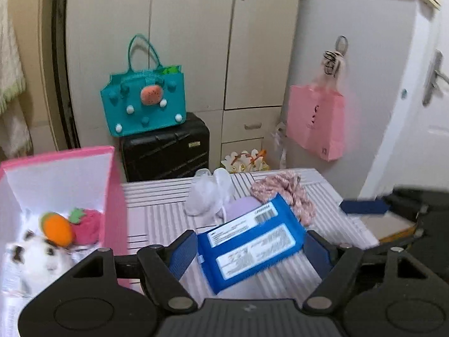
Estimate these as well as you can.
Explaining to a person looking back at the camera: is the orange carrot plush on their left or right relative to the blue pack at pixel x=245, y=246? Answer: Right.
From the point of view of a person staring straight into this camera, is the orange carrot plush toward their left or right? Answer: Right.
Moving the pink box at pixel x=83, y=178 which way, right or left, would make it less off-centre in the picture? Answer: Right.
